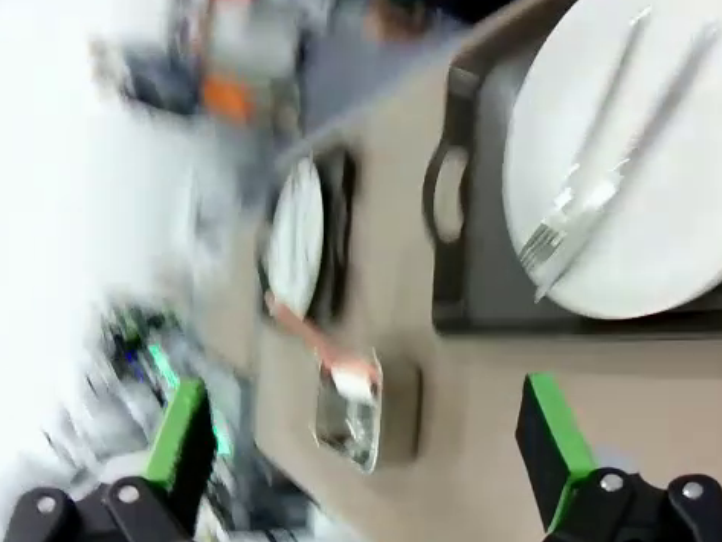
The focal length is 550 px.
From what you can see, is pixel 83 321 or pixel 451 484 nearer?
pixel 451 484

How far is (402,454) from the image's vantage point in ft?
1.878

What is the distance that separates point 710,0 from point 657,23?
2.12 inches

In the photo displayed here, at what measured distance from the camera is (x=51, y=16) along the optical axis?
4227 millimetres

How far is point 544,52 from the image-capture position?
426 millimetres

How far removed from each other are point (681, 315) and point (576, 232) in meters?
0.112

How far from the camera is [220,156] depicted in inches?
195.25

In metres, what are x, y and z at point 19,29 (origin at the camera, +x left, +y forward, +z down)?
(3.233, 4.151, -2.214)

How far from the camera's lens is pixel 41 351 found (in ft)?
14.201

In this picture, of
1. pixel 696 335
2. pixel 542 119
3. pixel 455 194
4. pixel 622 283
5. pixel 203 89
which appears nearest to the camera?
pixel 696 335

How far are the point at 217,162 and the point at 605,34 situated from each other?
4.939 meters

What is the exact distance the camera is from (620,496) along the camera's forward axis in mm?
89

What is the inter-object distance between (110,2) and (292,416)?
5031 millimetres

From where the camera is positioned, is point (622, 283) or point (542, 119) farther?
point (542, 119)

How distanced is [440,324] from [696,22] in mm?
369

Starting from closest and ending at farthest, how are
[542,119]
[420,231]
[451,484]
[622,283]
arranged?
[622,283]
[542,119]
[451,484]
[420,231]

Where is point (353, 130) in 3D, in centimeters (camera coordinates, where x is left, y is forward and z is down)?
(1.3, 85.6, -22.1)

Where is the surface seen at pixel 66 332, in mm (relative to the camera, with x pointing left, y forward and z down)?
(2640, 4475, 566)

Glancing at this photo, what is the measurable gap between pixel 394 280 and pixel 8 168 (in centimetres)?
494.1

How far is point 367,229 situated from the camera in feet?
2.509

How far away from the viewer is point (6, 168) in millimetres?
4271

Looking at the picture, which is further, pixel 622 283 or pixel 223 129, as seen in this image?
pixel 223 129

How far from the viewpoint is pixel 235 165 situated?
16.347 feet
